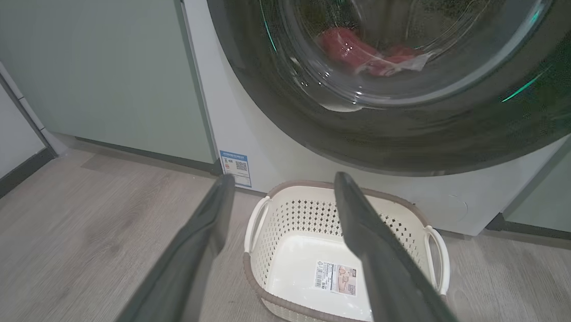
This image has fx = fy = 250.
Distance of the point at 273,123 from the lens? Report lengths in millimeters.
458 mm

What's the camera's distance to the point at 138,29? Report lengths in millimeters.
471 mm

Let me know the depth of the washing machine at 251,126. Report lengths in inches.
20.6 in

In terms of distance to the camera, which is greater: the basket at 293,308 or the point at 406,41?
the point at 406,41

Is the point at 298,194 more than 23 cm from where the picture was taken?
yes

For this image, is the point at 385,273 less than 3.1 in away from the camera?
yes

